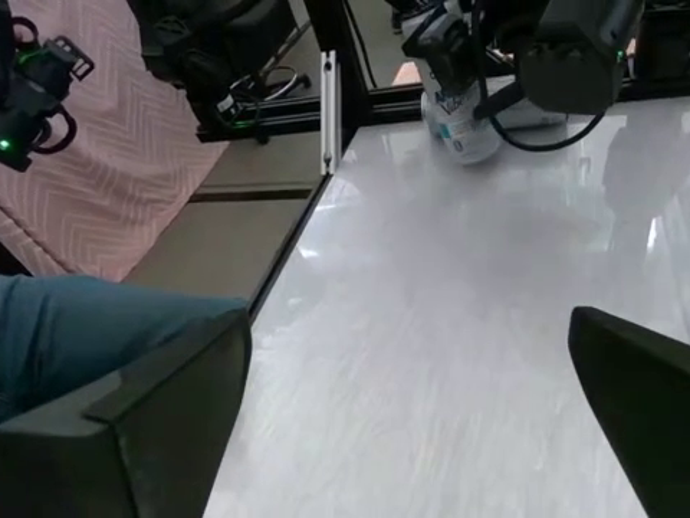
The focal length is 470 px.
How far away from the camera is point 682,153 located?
42.2 cm

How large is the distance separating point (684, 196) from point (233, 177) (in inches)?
83.51

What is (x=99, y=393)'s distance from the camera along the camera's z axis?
0.224 feet

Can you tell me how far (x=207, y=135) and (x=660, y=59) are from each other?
1.951 feet

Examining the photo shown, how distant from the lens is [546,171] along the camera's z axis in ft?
1.51

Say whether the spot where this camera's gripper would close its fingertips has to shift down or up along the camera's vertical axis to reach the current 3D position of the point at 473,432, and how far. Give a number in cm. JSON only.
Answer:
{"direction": "down", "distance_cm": 9.4}

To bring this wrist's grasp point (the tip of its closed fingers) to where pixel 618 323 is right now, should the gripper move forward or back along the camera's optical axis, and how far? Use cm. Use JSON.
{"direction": "back", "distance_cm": 1.7}

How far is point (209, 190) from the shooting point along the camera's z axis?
7.496ft

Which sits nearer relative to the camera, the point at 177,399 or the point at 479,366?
the point at 177,399

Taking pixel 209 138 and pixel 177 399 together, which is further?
pixel 209 138

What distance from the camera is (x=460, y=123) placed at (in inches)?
17.88

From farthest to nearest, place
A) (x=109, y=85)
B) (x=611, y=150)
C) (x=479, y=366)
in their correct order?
(x=109, y=85) → (x=611, y=150) → (x=479, y=366)

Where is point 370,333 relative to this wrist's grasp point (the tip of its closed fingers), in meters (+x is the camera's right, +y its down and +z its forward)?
(0.005, 0.042, 0.276)

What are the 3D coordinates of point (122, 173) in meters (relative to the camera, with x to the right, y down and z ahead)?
(-0.953, -0.368, 2.054)

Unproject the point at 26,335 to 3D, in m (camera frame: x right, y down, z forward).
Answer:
(-0.420, 0.102, 0.634)

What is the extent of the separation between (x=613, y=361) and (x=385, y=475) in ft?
0.79

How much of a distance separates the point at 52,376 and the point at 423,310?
0.54 meters

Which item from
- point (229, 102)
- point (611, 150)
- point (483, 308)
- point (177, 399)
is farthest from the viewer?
point (229, 102)

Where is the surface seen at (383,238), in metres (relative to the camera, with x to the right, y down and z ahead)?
(0.038, -0.021, 0.464)

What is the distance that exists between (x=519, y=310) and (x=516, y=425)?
0.309ft

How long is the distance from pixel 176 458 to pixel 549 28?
0.946 feet

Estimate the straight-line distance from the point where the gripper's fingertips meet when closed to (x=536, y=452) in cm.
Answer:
22.1

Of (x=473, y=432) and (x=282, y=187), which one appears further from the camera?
(x=282, y=187)

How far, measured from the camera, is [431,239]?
441 mm

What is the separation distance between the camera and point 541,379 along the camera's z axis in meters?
0.31

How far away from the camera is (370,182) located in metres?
0.54

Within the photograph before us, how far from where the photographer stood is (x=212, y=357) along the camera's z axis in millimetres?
85
